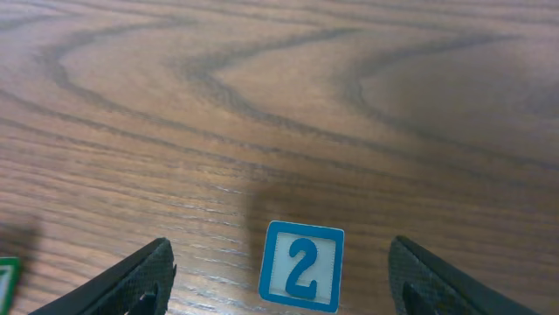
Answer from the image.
Between pixel x=75, y=133 and pixel x=58, y=40, what's closest to the camera?
pixel x=75, y=133
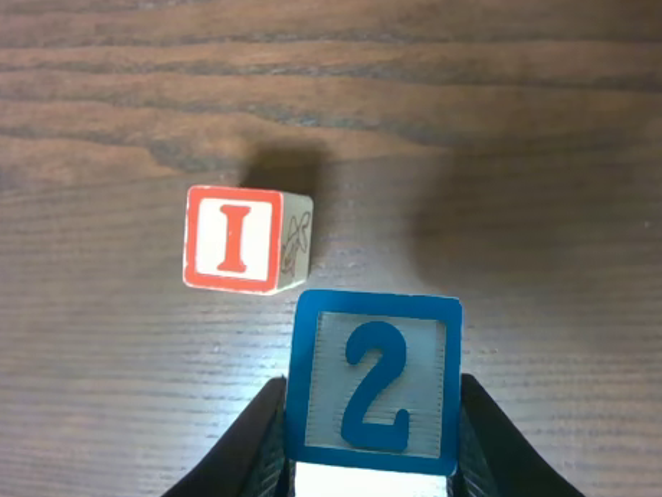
Between pixel x=251, y=438 and pixel x=258, y=310, what's closest to the camera?
pixel x=251, y=438
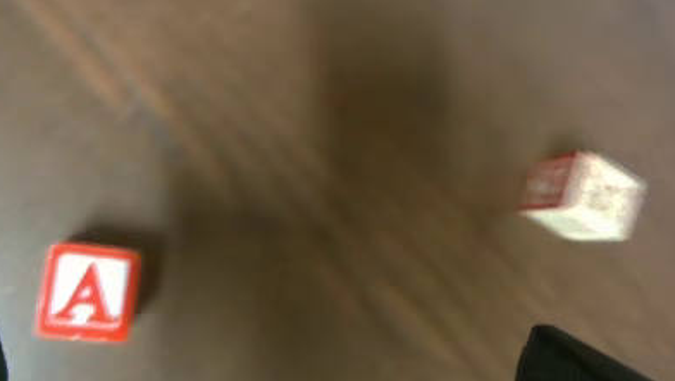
Between pixel x=198, y=47 and pixel x=6, y=123, what's closest to the camera?
pixel x=6, y=123
